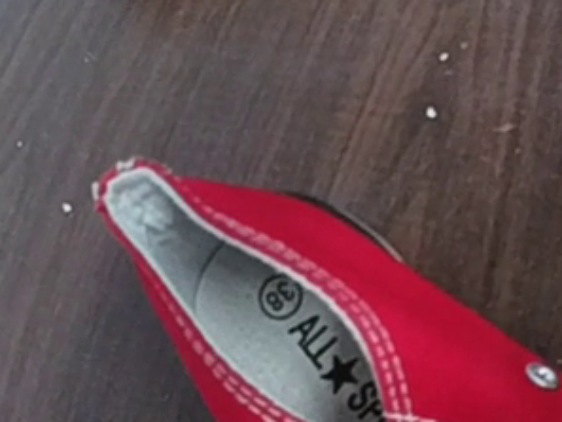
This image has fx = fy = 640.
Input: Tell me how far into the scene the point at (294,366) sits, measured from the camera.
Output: 17.2 cm from the camera.
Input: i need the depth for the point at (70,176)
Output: It's about 26.1 cm away.
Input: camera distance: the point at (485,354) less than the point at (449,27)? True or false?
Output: True
